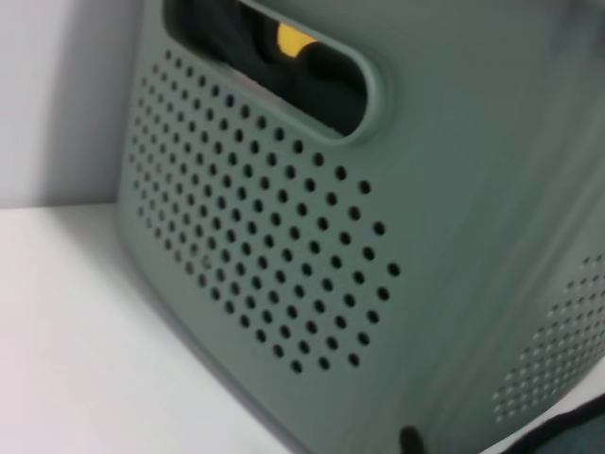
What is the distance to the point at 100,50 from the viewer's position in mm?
291

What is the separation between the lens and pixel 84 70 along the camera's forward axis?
11.49 inches

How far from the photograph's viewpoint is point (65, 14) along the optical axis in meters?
0.272

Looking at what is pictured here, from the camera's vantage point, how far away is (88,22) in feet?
0.919
